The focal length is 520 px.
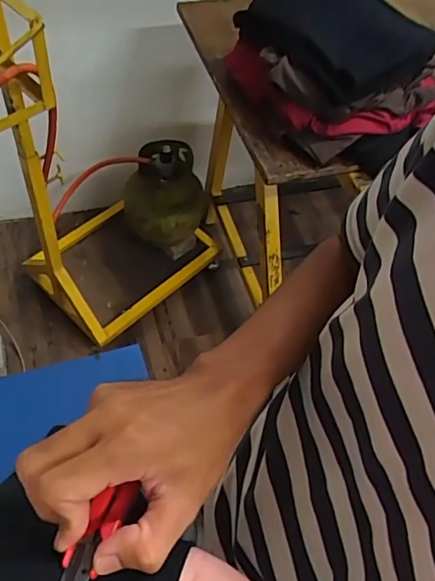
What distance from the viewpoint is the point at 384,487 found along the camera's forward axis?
306 mm

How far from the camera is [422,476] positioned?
28.1 cm

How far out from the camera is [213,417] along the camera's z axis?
0.960ft

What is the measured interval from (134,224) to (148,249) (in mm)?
123

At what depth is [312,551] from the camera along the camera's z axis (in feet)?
1.214

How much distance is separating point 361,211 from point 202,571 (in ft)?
0.922

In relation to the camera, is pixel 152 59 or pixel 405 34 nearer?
pixel 405 34

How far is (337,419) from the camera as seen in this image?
13.57 inches

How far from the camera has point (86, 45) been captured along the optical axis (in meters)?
1.386

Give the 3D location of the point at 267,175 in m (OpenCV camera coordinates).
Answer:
(0.092, -0.212, 0.974)

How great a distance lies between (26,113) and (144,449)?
75.0cm

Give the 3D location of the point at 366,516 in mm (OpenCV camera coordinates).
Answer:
(91, 138, 321)

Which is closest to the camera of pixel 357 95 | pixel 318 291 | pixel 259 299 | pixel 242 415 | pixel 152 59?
pixel 242 415

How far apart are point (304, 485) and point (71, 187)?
1483mm

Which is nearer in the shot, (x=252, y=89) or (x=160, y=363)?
(x=252, y=89)

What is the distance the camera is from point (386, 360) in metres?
0.300

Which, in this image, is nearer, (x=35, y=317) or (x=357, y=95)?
(x=357, y=95)

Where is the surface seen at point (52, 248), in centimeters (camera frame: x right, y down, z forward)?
(-46.1, -11.6, 142.3)

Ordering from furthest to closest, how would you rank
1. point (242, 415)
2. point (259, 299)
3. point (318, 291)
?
point (259, 299) > point (318, 291) > point (242, 415)

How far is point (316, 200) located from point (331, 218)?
136 mm

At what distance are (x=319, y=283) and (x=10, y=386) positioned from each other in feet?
1.654

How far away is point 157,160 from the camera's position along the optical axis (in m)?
1.569

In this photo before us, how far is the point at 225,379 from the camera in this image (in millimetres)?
322
